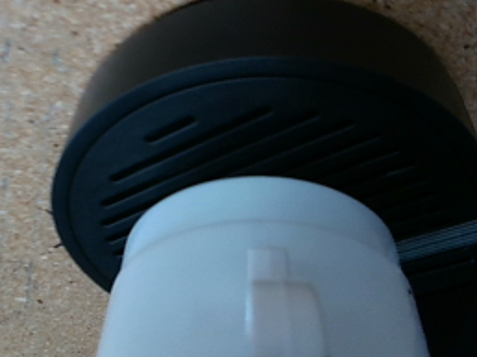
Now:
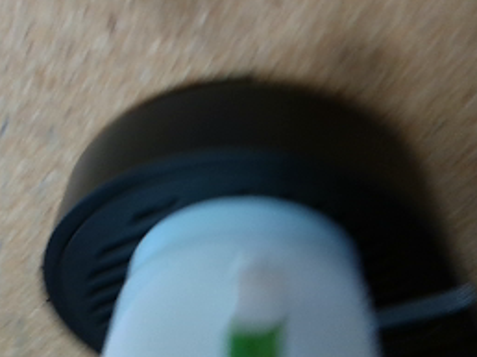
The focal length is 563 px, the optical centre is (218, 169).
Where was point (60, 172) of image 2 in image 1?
[66, 102]
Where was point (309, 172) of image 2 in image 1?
[341, 83]
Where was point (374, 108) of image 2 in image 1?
[405, 19]
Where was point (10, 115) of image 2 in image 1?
[12, 37]
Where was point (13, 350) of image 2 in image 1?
[22, 297]
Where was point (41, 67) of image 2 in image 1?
out of view
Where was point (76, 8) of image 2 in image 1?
out of view
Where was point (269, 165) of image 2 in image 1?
[297, 75]
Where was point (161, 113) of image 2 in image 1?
[177, 27]
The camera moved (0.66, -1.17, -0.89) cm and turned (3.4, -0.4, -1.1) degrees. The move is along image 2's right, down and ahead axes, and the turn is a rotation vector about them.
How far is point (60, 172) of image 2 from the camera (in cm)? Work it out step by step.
Same point in image 1: (66, 102)
Lens distortion: small
With the camera's turn undone = (66, 102) rotated by (-3.4, 0.4, 1.1) degrees = (72, 133)
Parallax in y = 133 - 172 = -39 px
Pixels from centre = 133 - 169 = -36 px
Depth = (focal length × move down - pixels from centre × move ahead) / parallax = (563 × (-1.17) - (-36) × (-0.89)) / (-39) = (-658.71 - 32.04) / (-39) = -690.75 / (-39) = 17.7 cm
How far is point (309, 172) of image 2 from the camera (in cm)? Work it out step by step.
Same point in image 1: (341, 83)
Lens distortion: small
With the camera's turn undone = (341, 83) rotated by (-3.4, 0.4, 1.1) degrees = (346, 119)
Parallax in y = 119 - 172 = -53 px
Pixels from centre = 119 - 169 = -50 px
Depth = (focal length × move down - pixels from centre × move ahead) / parallax = (563 × (-1.17) - (-50) × (-0.89)) / (-53) = (-658.71 - 44.5) / (-53) = -703.21 / (-53) = 13.3 cm
